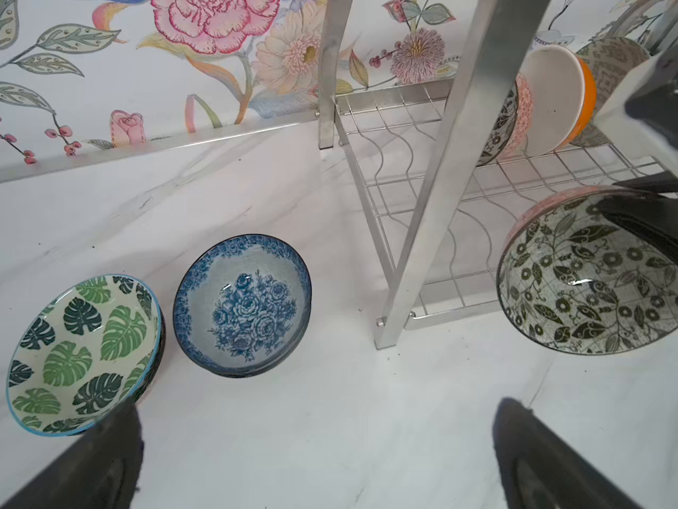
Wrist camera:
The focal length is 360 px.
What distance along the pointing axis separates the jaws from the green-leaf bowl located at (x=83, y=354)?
177 mm.
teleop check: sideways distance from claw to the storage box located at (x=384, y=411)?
Not visible.
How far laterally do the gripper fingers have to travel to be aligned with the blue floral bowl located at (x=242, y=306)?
73 mm to the left.
